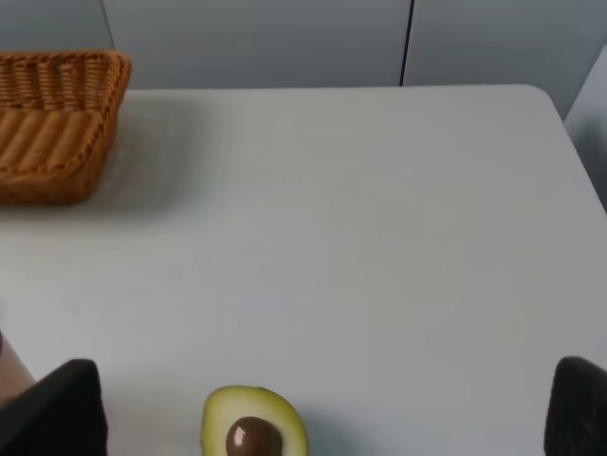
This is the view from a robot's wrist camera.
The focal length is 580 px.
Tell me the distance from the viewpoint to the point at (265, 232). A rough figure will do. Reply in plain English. That's 531 mm.
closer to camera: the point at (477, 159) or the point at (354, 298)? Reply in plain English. That's the point at (354, 298).
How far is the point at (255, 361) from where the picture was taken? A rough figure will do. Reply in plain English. It's roughly 447 mm from the lens.
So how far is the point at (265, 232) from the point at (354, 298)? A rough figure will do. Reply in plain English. It comes to 107 mm.
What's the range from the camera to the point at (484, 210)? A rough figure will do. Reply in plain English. Depth: 552 mm.
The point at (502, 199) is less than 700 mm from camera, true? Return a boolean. True
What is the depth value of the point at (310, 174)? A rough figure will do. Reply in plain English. Somewhere near 581 mm.
